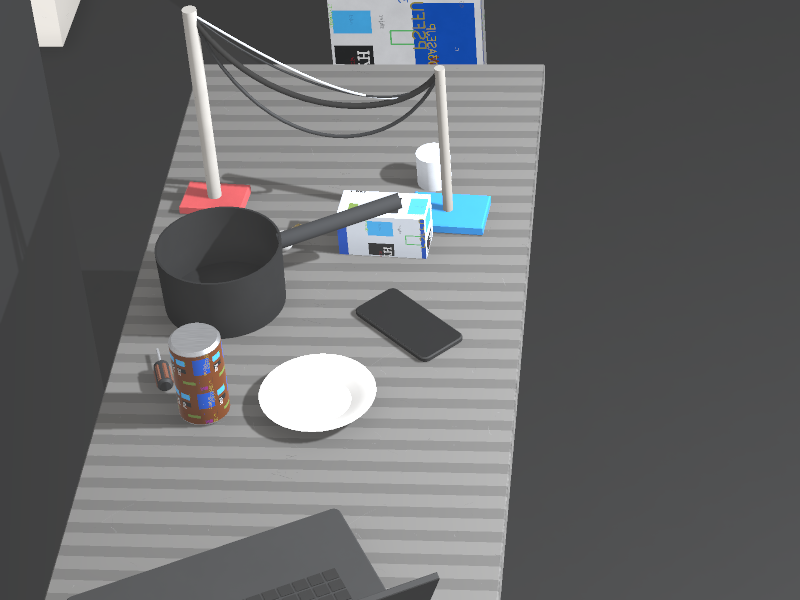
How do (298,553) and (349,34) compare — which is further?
(349,34)

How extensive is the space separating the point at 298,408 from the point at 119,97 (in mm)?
2178

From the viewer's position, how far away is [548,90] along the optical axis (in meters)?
4.98

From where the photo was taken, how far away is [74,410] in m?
3.93

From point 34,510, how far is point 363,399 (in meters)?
0.88

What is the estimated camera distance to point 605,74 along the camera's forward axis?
5014mm

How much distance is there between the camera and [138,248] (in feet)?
15.23

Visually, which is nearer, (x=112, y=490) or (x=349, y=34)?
(x=112, y=490)

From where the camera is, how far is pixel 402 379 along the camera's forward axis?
10.016 ft

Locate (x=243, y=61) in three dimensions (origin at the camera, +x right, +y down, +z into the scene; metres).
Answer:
(-0.341, -0.520, 5.142)

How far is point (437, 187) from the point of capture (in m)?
3.36

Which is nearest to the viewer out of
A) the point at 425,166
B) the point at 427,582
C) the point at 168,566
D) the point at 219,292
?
the point at 427,582

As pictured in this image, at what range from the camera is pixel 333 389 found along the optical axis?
3.04 m

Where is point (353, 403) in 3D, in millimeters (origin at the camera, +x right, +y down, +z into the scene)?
(-59, 132, 3013)

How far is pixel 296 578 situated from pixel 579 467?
1379 mm

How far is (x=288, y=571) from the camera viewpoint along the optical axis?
9.119 feet

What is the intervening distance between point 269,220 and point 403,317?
0.743ft
